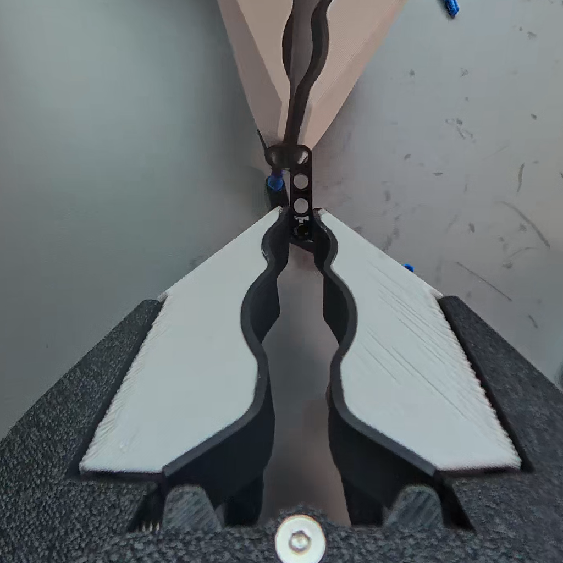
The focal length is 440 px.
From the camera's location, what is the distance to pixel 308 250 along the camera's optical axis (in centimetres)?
17.0

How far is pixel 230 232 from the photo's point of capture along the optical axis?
169 millimetres

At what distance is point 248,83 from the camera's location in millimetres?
140

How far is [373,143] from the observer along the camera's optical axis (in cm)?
18.9

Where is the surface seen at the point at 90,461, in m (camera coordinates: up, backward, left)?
(-0.026, -0.067, 0.027)

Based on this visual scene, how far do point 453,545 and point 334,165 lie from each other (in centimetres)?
15.3

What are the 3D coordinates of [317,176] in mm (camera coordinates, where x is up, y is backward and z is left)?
(44, -181, -16)

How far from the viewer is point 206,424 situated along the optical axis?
7.2cm

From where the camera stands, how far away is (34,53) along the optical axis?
0.591ft

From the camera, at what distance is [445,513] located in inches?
2.45

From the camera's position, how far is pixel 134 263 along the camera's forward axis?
6.36 inches

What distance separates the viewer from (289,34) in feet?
0.447

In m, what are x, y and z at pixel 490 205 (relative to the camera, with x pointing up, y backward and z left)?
(0.034, -0.187, -0.092)
